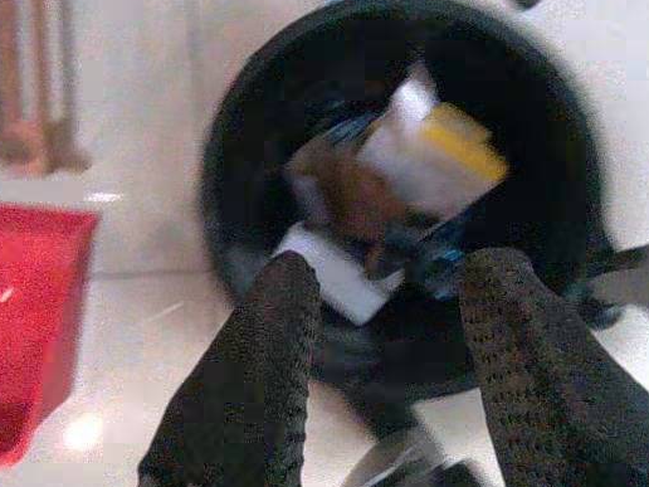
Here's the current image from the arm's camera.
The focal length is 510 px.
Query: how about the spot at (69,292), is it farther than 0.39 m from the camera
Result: yep
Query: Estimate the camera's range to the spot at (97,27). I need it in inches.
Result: 20.2 in
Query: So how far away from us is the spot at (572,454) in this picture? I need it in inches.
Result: 2.3 in
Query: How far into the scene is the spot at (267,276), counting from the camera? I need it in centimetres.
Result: 8.8 cm
